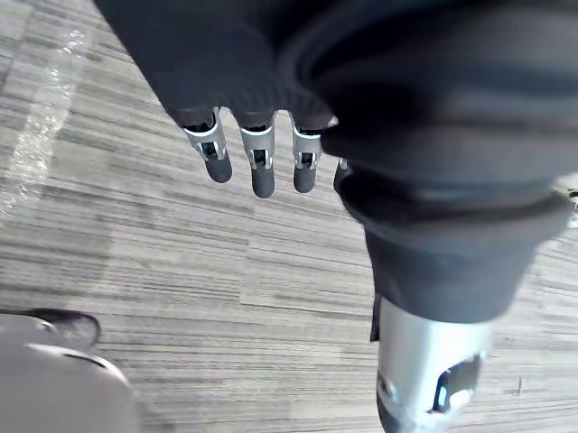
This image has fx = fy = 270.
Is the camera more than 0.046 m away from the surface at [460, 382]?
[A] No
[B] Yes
B
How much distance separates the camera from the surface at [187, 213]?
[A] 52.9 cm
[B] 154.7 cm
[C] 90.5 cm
A
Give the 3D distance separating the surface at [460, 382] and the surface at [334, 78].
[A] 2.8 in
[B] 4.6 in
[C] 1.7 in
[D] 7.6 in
B
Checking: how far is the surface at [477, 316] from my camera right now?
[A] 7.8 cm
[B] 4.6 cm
A
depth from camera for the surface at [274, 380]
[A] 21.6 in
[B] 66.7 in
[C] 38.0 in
A
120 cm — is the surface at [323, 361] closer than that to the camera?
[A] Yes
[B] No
A
